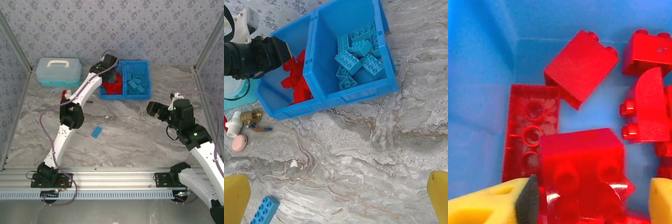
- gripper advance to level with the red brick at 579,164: 2.1cm.
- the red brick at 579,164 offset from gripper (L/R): 0.5cm to the left.
